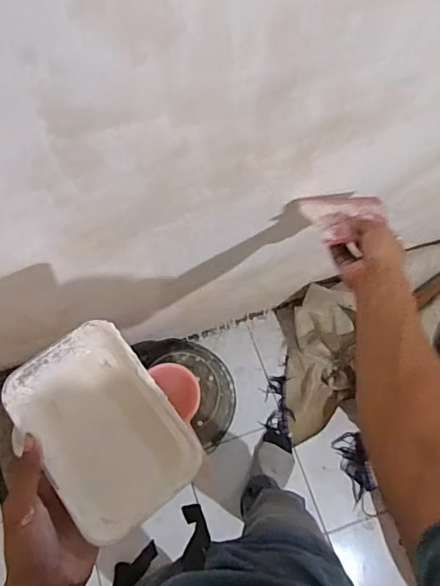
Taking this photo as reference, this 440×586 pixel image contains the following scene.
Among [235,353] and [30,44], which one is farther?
[235,353]

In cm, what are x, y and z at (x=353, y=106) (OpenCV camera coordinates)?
(14.5, -20.6, 52.5)

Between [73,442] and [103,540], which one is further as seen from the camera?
[73,442]

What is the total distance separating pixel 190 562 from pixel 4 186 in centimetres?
42.5

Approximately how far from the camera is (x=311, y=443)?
1.31m

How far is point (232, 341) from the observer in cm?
140.3

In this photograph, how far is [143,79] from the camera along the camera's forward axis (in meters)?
0.38

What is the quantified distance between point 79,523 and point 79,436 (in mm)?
75

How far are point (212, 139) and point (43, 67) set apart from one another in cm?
20.4

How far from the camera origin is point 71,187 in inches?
19.19

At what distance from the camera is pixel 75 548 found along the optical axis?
405 millimetres

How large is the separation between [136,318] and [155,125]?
621mm

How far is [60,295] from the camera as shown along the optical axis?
791mm

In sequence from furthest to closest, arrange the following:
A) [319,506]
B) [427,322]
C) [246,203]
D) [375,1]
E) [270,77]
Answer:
[319,506] > [427,322] > [246,203] > [270,77] > [375,1]

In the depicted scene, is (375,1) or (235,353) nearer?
(375,1)

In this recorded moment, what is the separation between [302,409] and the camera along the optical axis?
1.34m

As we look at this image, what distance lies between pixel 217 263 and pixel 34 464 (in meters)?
0.54

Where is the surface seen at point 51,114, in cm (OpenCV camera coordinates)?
(-13.9, -14.8, 38.2)

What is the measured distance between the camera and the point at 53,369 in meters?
0.46

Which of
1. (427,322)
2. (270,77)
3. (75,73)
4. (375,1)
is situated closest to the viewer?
(75,73)

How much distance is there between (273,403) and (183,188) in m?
0.92

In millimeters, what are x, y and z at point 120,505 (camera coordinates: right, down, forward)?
(-87, 184, 426)

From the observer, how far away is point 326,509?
127.9 centimetres
